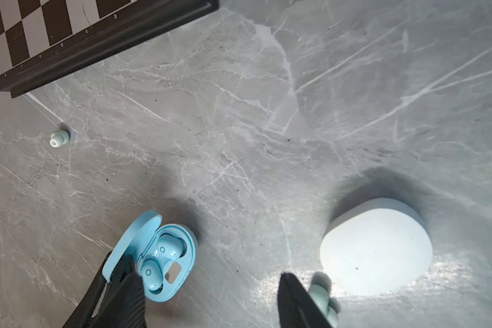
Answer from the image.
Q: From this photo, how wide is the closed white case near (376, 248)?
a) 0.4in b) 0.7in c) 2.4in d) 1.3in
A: c
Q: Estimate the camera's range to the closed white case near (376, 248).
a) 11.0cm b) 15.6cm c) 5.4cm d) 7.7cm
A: b
